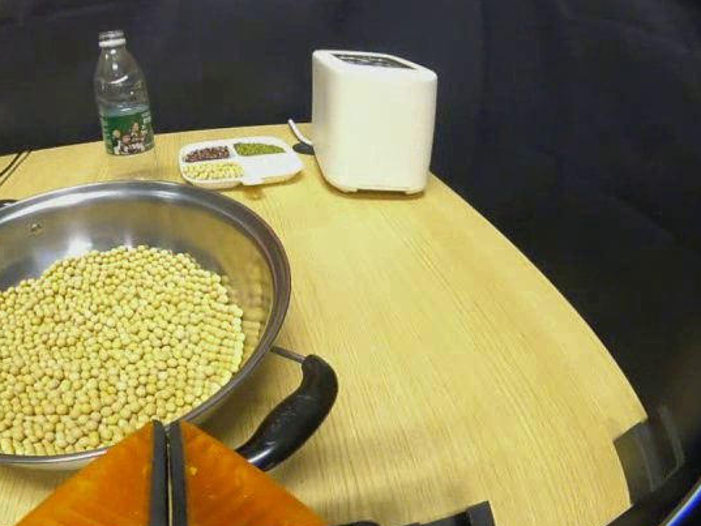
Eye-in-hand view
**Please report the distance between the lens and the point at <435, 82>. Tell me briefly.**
In camera coordinates, the point at <435, 82> has a depth of 42.3 cm.

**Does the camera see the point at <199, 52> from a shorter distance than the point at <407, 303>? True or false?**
false

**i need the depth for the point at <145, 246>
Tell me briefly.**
The distance between the lens and the point at <145, 246> is 31.2 cm.

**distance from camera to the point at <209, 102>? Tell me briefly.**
The camera is separated from the point at <209, 102> by 70.6 cm.

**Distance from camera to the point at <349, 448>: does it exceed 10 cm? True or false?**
true

